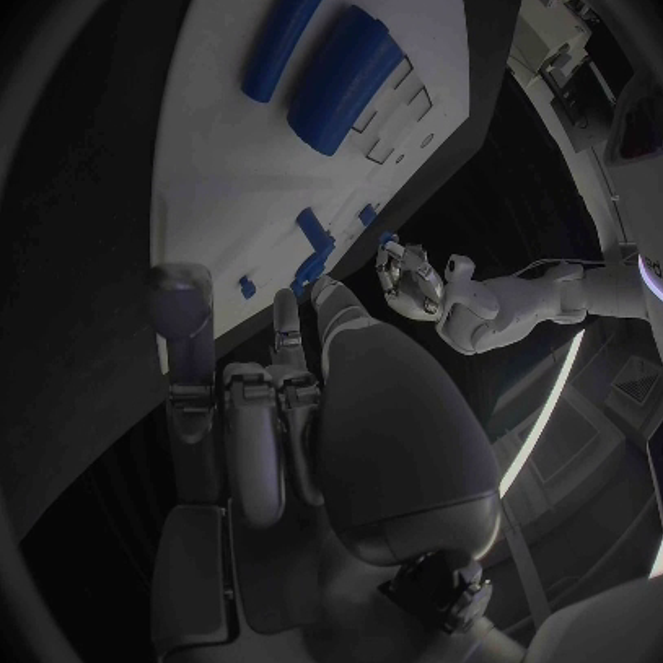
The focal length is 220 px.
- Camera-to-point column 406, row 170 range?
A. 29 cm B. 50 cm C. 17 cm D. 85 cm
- A
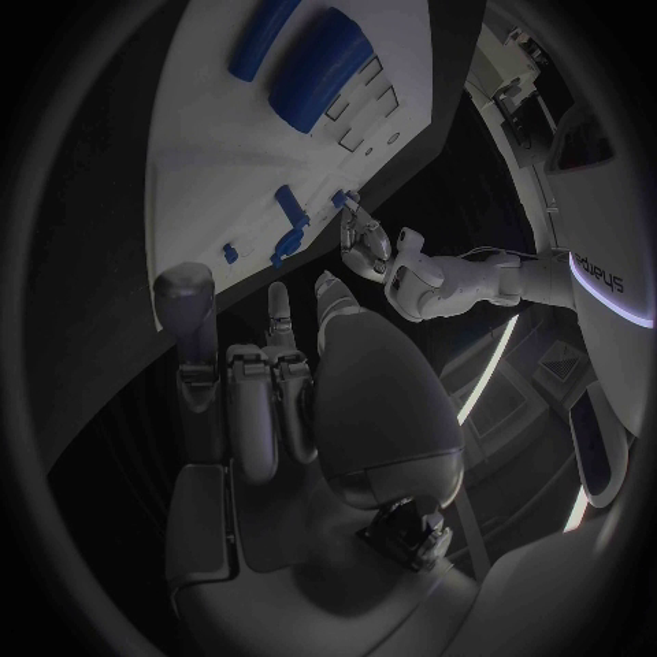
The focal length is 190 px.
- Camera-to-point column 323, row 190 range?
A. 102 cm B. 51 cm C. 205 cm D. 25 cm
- D
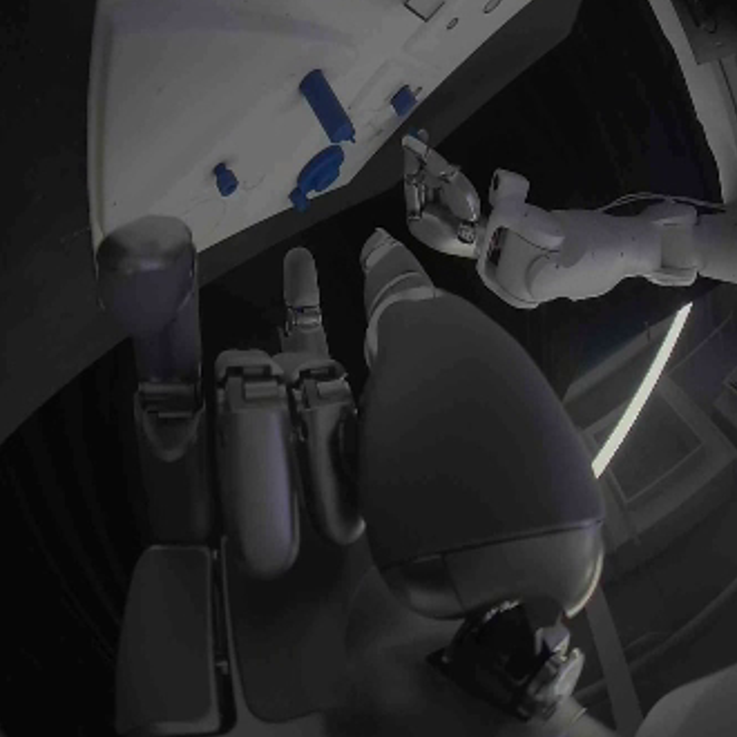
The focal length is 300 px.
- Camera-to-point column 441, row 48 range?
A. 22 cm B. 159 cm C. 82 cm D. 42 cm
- A
